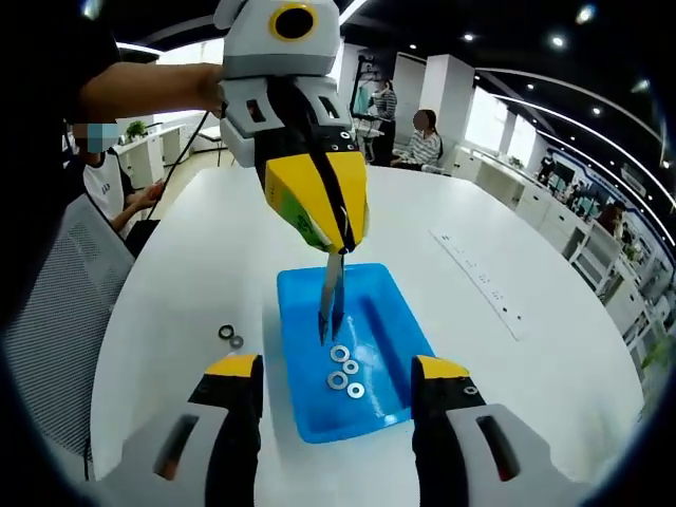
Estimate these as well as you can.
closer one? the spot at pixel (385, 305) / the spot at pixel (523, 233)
The spot at pixel (385, 305)
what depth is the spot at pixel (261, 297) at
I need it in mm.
Approx. 261 mm
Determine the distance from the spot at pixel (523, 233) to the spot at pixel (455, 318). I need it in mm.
Approx. 573 mm
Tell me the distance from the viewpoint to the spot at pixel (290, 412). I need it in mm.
Approx. 161 mm
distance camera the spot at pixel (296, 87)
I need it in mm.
Approx. 113 mm
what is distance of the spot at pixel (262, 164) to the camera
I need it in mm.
Approx. 95 mm
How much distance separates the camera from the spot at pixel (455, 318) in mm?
Approx. 269 mm
